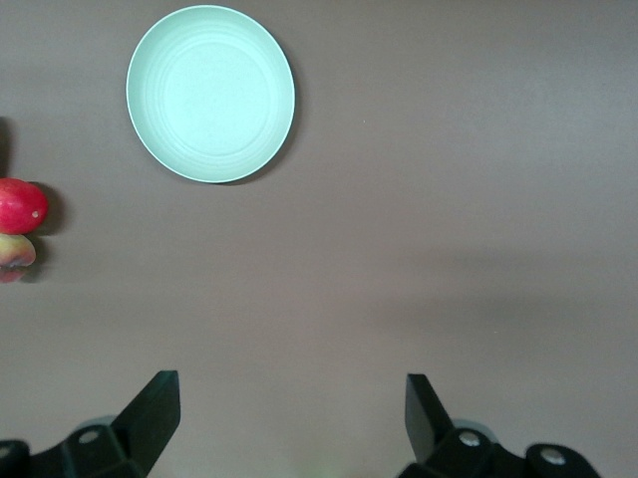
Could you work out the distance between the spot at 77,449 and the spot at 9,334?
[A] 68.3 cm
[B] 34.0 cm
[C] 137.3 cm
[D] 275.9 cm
A

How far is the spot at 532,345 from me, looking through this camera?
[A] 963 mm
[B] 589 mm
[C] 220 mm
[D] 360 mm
B

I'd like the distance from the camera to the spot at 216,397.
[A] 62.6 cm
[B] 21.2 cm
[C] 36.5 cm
A

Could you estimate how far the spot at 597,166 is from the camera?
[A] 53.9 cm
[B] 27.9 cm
A

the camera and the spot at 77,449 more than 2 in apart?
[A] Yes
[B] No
A

